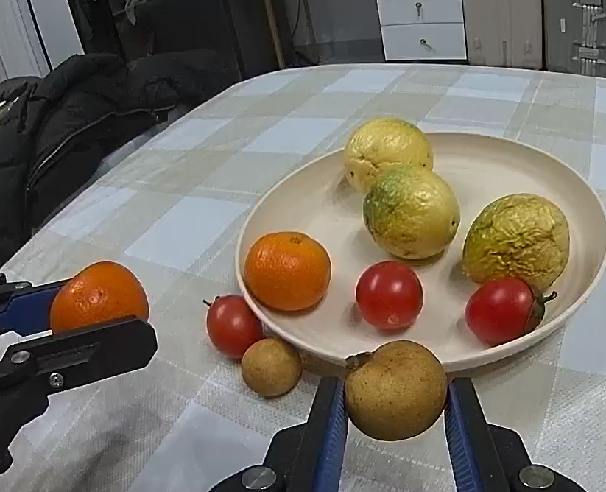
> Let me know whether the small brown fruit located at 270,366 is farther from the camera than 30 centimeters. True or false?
false
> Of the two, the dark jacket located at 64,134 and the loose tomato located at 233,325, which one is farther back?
the dark jacket
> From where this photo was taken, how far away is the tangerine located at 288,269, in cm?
20.7 centimeters
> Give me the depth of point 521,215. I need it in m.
0.173 meters
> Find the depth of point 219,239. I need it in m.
0.308 meters
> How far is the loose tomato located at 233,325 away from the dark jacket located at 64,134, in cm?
68.4 centimeters
